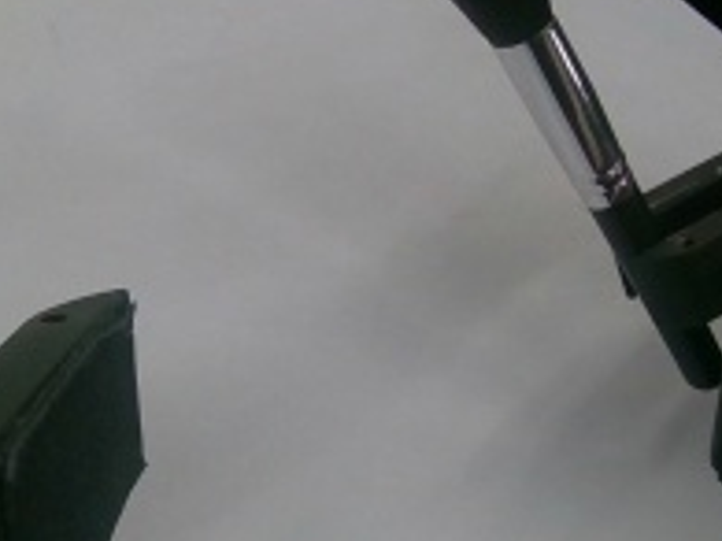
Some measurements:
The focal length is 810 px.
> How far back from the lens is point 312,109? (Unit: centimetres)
Roughly 29.7 centimetres from the viewpoint.
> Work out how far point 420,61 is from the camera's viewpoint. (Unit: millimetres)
Somewhere near 348 millimetres.
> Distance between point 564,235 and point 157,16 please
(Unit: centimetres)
roughly 17.1 centimetres
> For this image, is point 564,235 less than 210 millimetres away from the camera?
No
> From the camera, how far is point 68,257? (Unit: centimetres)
It's about 21.4 centimetres away.
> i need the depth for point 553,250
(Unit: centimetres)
Point 553,250 sits about 30.4 centimetres away.
